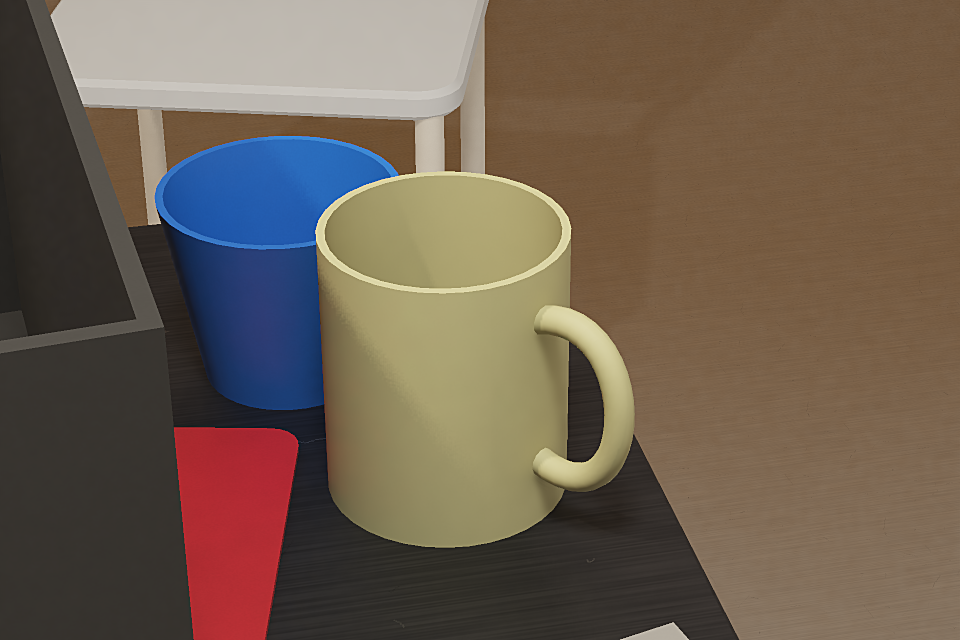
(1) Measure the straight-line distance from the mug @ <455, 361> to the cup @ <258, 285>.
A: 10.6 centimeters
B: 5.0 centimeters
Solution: A: 10.6 centimeters
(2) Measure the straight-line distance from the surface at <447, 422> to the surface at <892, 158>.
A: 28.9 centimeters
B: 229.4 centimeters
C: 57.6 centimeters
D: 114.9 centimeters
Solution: B: 229.4 centimeters
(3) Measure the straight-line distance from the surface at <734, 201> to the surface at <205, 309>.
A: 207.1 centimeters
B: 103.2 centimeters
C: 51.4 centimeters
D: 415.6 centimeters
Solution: A: 207.1 centimeters
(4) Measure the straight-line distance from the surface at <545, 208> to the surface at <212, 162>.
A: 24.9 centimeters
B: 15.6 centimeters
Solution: B: 15.6 centimeters
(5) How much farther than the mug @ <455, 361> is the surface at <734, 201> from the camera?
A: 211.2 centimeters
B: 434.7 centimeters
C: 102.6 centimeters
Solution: A: 211.2 centimeters
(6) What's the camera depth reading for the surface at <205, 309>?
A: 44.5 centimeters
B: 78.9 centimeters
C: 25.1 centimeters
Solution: B: 78.9 centimeters
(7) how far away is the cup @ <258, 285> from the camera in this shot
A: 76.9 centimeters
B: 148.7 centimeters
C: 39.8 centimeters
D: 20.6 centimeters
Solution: A: 76.9 centimeters
